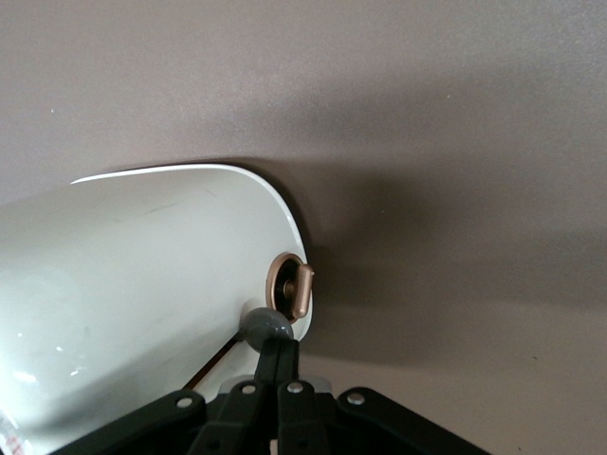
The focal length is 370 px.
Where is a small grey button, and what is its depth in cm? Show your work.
Location: (266, 325)
Opposite edges: (240, 338), (285, 319)
Span in the image = √((285 − 240)² + (338 − 319)²) = 49 px
True span ≈ 2.1 cm
Distance = focal length × true span / span in the image = 370 × 2.1 / 49 = 15.9 cm
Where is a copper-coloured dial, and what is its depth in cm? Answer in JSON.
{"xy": [292, 287], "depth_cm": 19.3}
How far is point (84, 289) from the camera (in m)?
0.118
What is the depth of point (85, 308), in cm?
11.5
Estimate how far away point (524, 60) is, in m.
0.155
